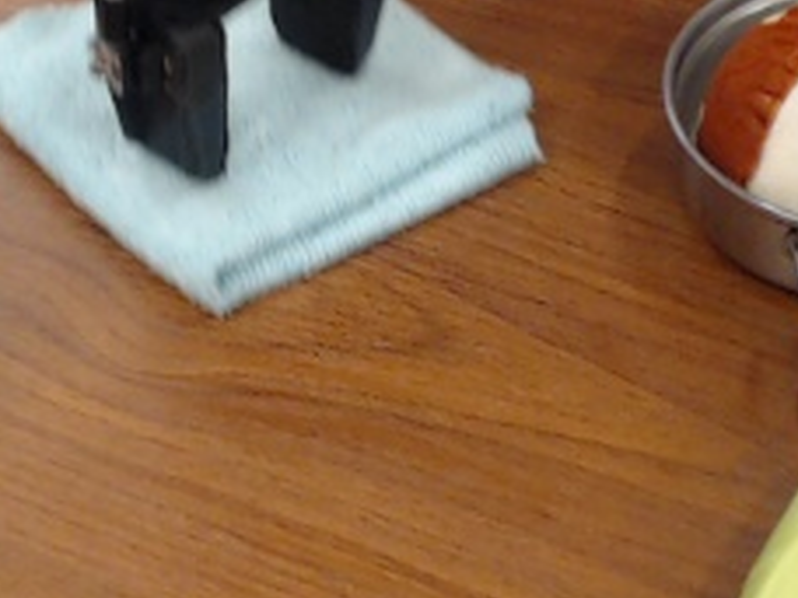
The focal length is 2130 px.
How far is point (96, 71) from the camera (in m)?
0.473
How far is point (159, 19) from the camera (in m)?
0.467
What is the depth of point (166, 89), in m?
0.478
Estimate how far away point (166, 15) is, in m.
0.469
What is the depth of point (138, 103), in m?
0.504
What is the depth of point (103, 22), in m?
0.478
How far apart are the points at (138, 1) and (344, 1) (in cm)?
7.4
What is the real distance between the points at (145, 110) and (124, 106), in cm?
0.6
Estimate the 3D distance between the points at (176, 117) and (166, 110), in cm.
1.7
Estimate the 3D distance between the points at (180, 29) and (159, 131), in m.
0.043
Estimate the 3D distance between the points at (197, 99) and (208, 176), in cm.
2.9
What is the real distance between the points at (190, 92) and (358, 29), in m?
0.068
